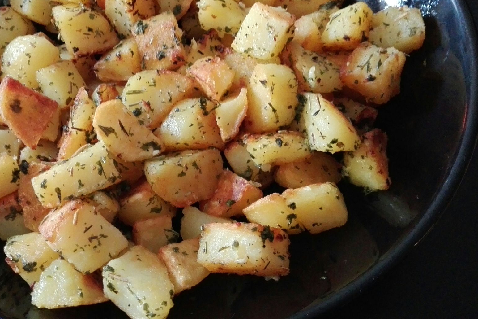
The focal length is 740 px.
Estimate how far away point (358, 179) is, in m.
0.312
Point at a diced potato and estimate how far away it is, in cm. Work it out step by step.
Pixel: (245, 249)
Opposite edges: (200, 244), (289, 254)
Apparent size = √((289 − 200)² + (254 − 244)²) = 90 px
Real size ≈ 3.5 cm
Distance = focal length × real size / apparent size = 740 × 3.5 / 90 = 28.8 cm
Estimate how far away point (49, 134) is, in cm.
33.6
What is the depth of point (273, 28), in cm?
32.5
